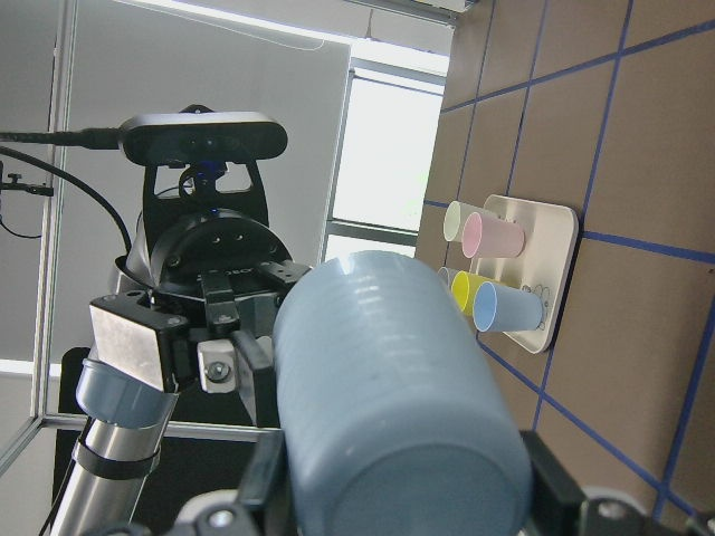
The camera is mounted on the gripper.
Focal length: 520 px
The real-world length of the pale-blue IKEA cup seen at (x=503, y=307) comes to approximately 101 millimeters.
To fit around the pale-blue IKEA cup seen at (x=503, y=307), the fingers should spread 64 millimeters.
